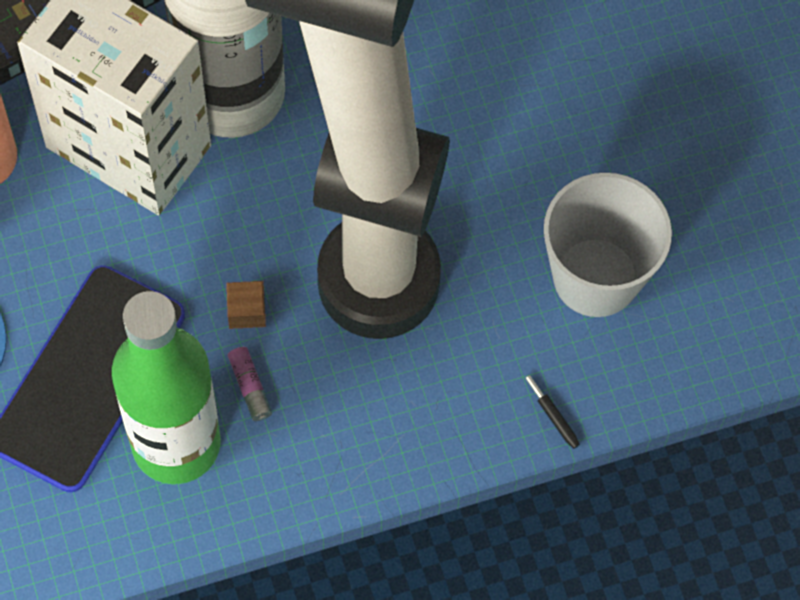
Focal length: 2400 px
| depth reading for the phone @ (73, 386) | 1.61 m |
| the box @ (118, 95) depth | 1.52 m |
| the point at (393, 173)-to-point at (84, 249) depth gap | 0.26 m |
| lens-to-point at (610, 40) distance | 1.72 m |
| the battery @ (249, 384) z-depth | 1.61 m |
